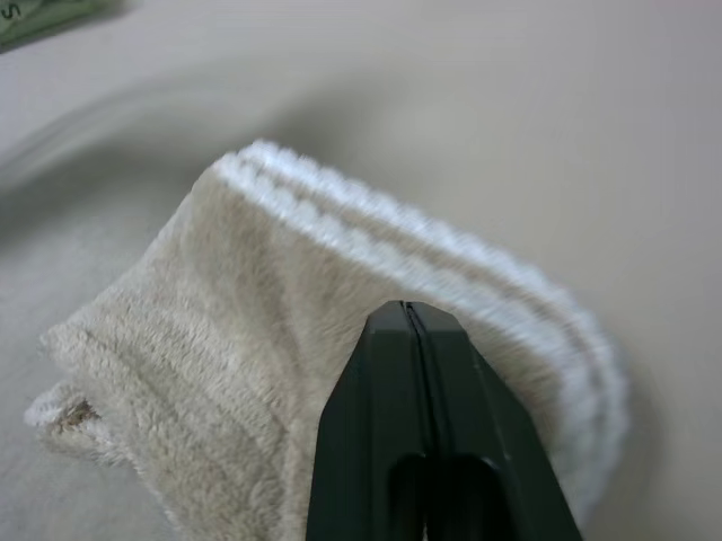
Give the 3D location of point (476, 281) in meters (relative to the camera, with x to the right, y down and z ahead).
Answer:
(0.028, 0.003, 0.102)

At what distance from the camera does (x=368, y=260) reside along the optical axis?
0.102m

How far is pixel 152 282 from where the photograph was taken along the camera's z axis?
0.423ft

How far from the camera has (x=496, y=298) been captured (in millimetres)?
98

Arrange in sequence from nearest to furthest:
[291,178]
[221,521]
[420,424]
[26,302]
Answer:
[420,424], [221,521], [291,178], [26,302]

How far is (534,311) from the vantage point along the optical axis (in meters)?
0.095

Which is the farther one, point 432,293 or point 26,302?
point 26,302

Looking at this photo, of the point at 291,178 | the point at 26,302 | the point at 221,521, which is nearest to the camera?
the point at 221,521

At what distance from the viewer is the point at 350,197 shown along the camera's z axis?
117 millimetres

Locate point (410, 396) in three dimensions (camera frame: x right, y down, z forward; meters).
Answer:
(0.008, 0.018, 0.064)

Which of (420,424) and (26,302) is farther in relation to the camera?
(26,302)

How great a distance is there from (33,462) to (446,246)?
5.46 inches

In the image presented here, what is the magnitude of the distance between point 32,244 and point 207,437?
17.7cm

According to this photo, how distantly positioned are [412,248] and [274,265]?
0.112 ft

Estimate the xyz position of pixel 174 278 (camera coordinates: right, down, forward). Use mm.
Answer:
(-52, 3, 127)

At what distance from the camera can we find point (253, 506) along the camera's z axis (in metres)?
0.086

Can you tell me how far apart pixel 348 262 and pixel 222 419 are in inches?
1.79

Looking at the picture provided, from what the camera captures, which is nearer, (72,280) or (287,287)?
(287,287)

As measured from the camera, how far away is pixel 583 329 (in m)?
0.093

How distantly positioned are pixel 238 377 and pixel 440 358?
0.058 m

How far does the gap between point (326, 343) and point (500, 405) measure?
0.151 ft

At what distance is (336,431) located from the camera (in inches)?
2.47

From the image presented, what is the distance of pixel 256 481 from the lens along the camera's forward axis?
0.089 meters
